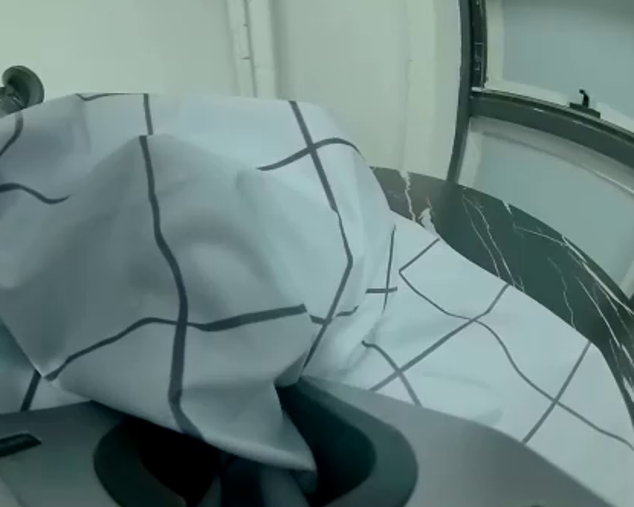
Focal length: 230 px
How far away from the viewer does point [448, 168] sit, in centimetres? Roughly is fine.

90

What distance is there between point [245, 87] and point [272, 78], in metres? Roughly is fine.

0.16

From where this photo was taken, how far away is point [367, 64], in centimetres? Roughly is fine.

70

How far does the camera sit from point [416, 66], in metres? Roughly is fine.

0.60

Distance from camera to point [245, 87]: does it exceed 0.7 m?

Yes.

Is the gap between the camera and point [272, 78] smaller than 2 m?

Yes.

